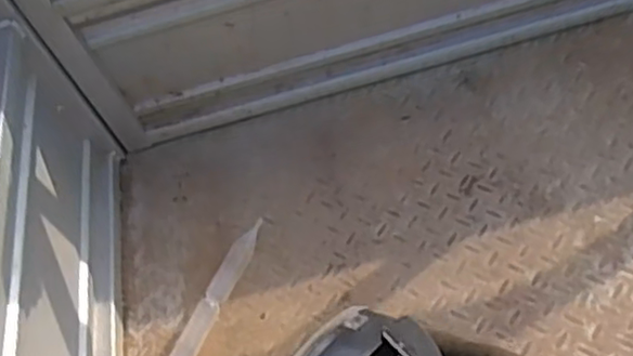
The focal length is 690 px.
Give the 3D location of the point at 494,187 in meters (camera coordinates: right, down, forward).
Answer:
(0.242, 0.013, 0.930)

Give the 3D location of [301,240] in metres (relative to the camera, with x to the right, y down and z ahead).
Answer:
(-0.020, 0.086, 0.945)

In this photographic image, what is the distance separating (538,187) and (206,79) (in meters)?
0.51

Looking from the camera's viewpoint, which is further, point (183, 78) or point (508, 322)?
point (183, 78)

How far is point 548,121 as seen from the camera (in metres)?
0.97

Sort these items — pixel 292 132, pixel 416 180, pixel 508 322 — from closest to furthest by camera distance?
pixel 508 322 < pixel 416 180 < pixel 292 132

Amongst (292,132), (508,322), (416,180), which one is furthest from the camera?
(292,132)

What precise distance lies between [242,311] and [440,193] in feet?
1.02

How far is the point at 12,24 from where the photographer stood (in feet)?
2.90

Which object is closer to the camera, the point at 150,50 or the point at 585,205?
the point at 585,205

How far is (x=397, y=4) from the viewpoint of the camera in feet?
3.29

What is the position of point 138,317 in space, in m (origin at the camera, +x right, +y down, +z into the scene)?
(-0.242, 0.190, 0.940)

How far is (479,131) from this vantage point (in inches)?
38.95

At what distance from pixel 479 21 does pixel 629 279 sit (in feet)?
1.43

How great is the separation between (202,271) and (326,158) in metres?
0.24

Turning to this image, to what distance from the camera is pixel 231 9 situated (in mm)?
963

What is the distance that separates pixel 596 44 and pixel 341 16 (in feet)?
1.27

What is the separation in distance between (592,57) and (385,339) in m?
0.85

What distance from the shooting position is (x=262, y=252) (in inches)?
37.15

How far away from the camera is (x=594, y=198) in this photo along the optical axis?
88.8cm

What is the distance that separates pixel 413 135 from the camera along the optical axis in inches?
39.57

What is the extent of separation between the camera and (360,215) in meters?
0.95

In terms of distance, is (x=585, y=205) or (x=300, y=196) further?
(x=300, y=196)
